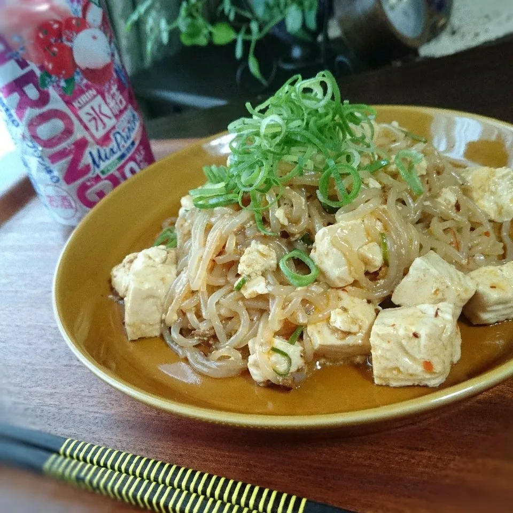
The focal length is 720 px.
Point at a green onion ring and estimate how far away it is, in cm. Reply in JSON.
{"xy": [295, 276], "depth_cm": 29.3}
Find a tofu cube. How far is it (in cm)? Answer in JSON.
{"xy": [415, 344], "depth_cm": 26.7}
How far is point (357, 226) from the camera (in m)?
0.295
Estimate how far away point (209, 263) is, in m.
0.318
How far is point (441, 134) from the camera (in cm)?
36.2
